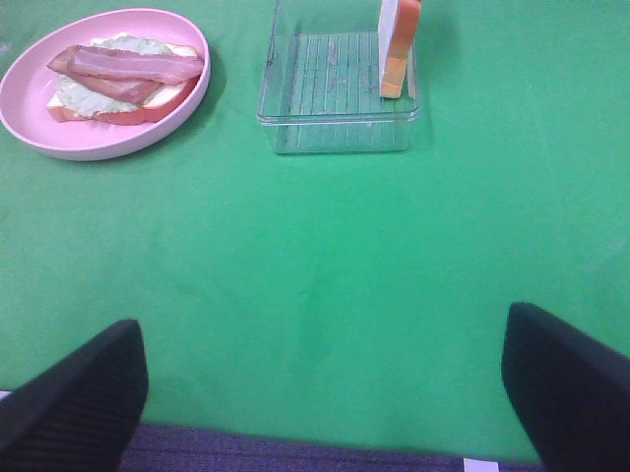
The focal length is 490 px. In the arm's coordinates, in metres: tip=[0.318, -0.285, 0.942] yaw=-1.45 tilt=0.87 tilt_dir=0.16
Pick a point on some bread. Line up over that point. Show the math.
Bread: pixel (399, 19)
Where the gripper would land: (323, 433)
Offset right in the picture: about 0.065 m
Offset up in the picture: about 0.294 m
Picture right, in the arm's axes = (cos(yaw), sin(yaw)) = (cos(-1.45), sin(-1.45)) = (0.121, -0.993)
Picture up, in the arm's axes = (-sin(yaw), cos(yaw)) = (0.993, 0.121)
Move = offset right * picture right + offset up * picture up = 0.065 * (0.121, -0.993) + 0.294 * (0.993, 0.121) = (0.300, -0.029) m
Target = tip + move = (0.318, -0.285) + (0.300, -0.029) = (0.618, -0.314) m
Distance to move = sqrt(0.300^2 + (-0.029)^2) = 0.301 m
Lined up to begin with (within 0.02 m)? 0.301 >= 0.02, so no
